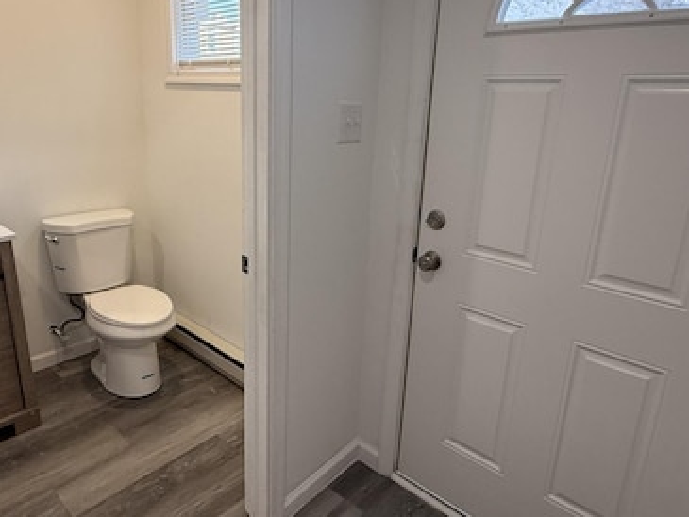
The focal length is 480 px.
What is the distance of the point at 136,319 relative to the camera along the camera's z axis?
2.06 m

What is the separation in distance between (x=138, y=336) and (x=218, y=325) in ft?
1.61

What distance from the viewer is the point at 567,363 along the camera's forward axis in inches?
55.0

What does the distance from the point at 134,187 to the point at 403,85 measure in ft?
5.54

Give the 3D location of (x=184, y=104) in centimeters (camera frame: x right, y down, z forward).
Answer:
(-78, -74, 223)

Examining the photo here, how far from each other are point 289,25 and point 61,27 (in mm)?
1510

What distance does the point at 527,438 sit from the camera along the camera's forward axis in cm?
153

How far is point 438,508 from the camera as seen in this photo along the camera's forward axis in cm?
177

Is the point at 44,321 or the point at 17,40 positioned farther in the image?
the point at 44,321

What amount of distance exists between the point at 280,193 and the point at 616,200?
0.85 metres

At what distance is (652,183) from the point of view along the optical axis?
118 cm

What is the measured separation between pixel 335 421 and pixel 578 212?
1091mm

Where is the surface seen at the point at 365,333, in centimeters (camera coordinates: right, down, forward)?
(7, 27, 180)

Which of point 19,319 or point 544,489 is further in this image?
point 19,319

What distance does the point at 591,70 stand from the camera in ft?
3.90

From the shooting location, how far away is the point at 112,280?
7.56ft

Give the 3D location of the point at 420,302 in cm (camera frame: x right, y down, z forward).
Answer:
(24, 14, 165)

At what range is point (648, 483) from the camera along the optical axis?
4.40 ft

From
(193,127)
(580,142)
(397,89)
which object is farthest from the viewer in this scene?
(193,127)

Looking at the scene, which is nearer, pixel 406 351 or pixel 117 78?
pixel 406 351

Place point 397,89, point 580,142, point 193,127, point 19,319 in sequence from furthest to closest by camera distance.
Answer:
1. point 193,127
2. point 19,319
3. point 397,89
4. point 580,142

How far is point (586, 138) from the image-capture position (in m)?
1.23

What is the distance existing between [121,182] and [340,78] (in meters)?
1.59
